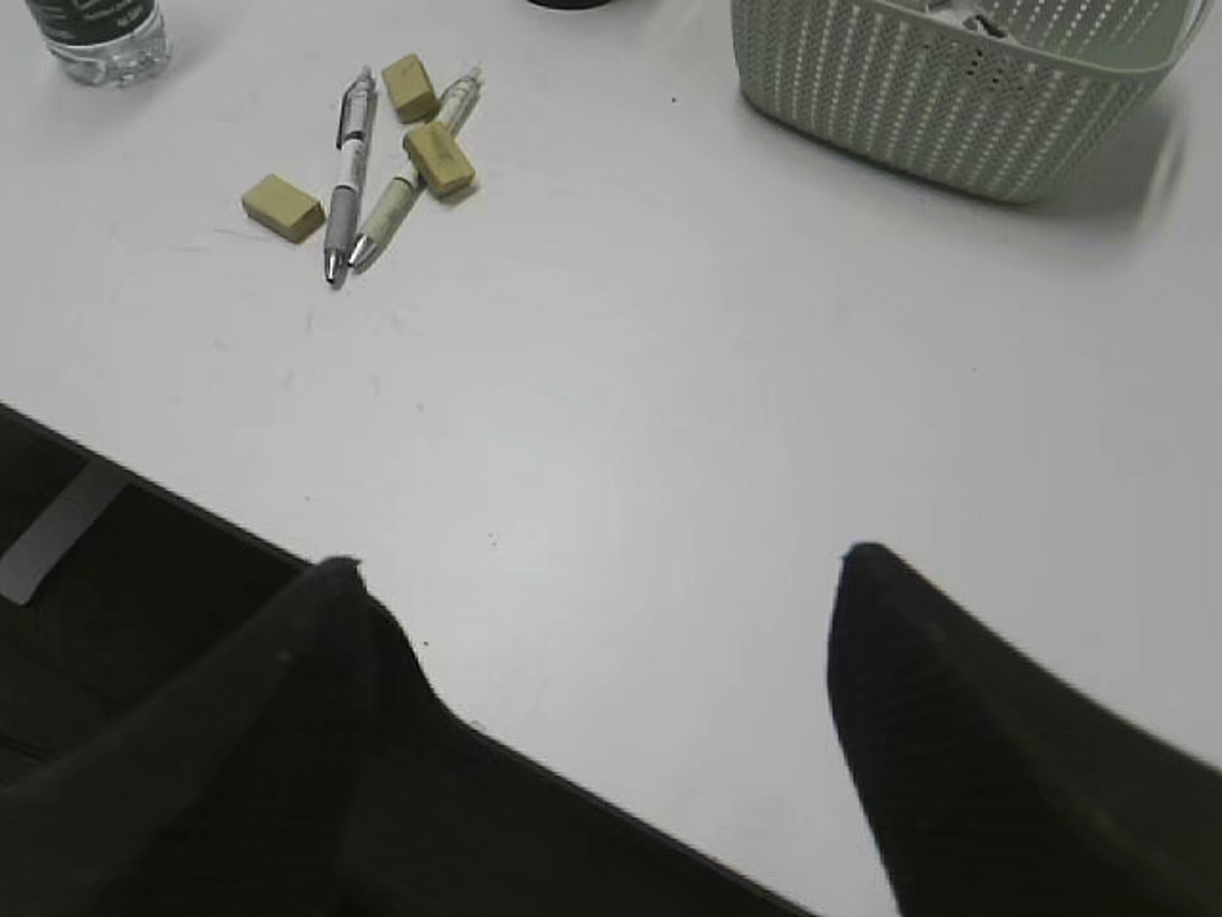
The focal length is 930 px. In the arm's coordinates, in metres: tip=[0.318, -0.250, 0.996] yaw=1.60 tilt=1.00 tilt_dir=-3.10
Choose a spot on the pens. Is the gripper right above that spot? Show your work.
Pens: at (354, 172)
Where the gripper would land: (614, 861)
Offset right in the picture ≈ -0.121 m
Offset up in the picture ≈ 0.310 m
Picture right, in the arm's axes = (cos(yaw), sin(yaw)) = (cos(1.60), sin(1.60)) = (-0.029, 1.000)
Picture up, in the arm's axes = (-sin(yaw), cos(yaw)) = (-1.000, -0.029)
Move = offset right × picture right + offset up × picture up = -0.121 × (-0.029, 1.000) + 0.310 × (-1.000, -0.029) = (-0.306, -0.130) m
Target = tip + move = (0.318, -0.250) + (-0.306, -0.130) = (0.012, -0.380) m
Length of the move = √((-0.306)² + (-0.130)²) = 0.332 m
Lined up (within 0.02 m)? 0.332 ≥ 0.02, so no
